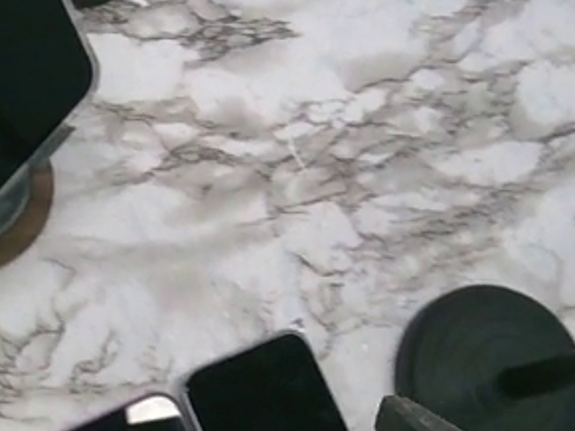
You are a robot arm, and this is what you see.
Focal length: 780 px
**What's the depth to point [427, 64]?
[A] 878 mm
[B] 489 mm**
B

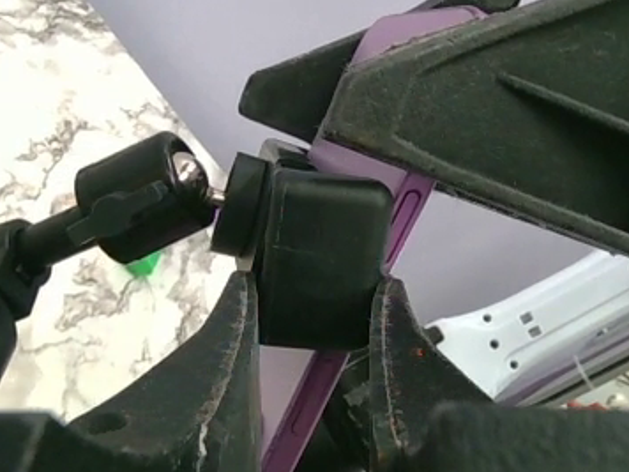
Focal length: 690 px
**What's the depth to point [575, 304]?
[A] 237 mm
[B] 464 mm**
B

